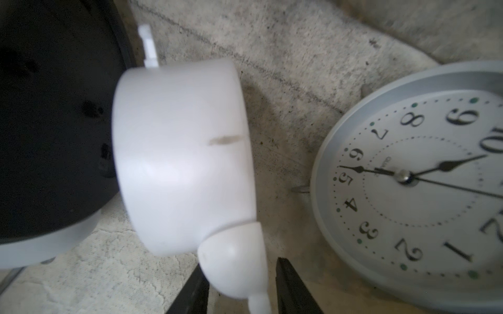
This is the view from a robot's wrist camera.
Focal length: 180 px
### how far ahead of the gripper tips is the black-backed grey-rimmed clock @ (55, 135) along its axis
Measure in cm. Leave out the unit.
0.5

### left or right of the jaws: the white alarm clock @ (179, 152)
left

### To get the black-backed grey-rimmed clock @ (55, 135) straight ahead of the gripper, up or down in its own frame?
up

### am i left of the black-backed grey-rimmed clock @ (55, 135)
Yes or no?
no

